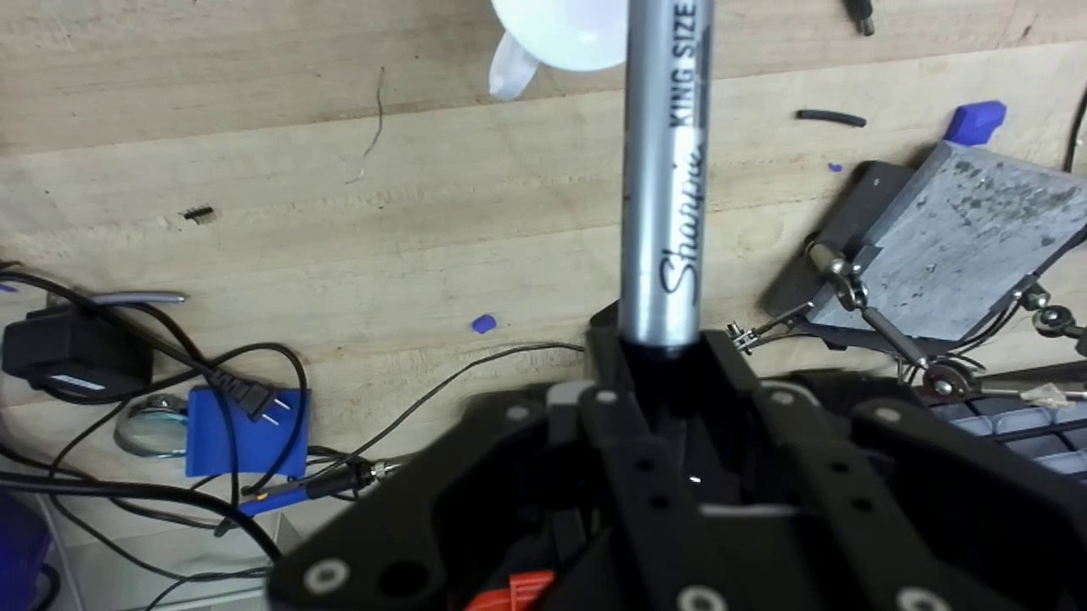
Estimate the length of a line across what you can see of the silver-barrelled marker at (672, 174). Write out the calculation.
Actual span ≈ 2.0 cm
Endpoints: (623, 173), (706, 175)
Span in pixels = √((706 - 623)² + (175 - 173)²) = 83 px
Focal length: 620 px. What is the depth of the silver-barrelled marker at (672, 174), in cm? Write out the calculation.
Distance = focal length × actual span / span in pixels = 620 × 2.0 / 83 = 14.9 cm
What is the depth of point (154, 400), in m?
0.441
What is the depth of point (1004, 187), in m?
0.400
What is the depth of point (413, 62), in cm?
30.6
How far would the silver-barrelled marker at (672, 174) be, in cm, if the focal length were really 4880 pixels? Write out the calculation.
Distance = focal length × actual span / span in pixels = 4880 × 2.0 / 83 = 117.6 cm
